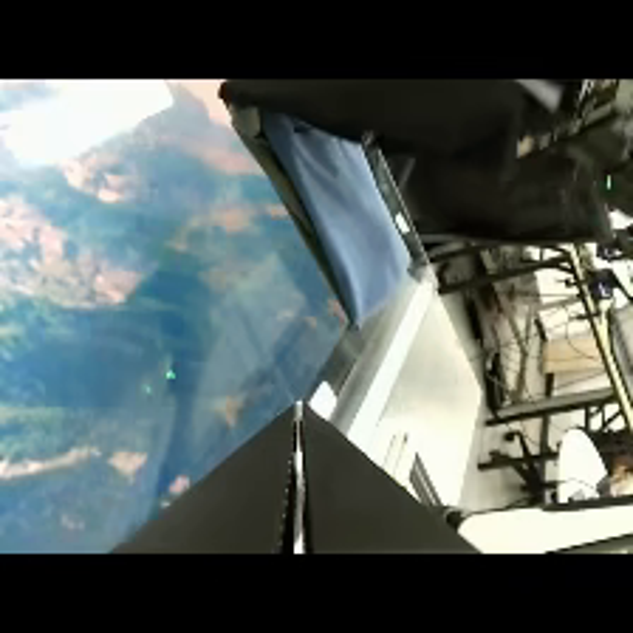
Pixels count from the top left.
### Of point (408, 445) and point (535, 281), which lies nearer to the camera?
point (408, 445)

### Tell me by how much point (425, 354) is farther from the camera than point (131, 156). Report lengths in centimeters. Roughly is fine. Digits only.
46

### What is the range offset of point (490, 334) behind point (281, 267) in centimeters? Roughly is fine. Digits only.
314

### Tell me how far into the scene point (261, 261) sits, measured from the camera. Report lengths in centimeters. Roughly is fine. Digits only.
75

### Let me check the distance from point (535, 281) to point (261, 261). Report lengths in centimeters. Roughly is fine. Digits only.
380

